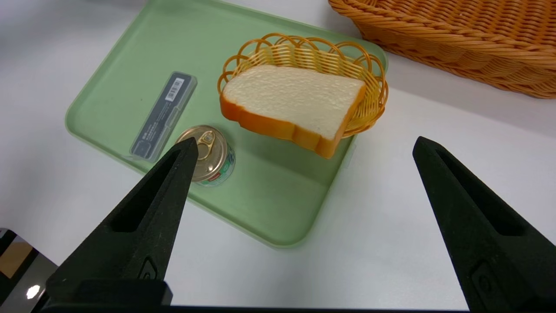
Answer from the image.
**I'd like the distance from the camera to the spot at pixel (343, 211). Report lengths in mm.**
Roughly 299 millimeters.

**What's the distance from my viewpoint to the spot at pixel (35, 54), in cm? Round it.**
Roughly 46 centimeters.

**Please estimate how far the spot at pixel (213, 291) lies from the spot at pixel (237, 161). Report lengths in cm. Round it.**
Roughly 14 centimeters.

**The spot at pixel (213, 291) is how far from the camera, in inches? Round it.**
Roughly 12 inches.

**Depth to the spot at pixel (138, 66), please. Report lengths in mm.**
Roughly 414 millimeters.

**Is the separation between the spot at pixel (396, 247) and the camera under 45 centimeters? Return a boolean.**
True

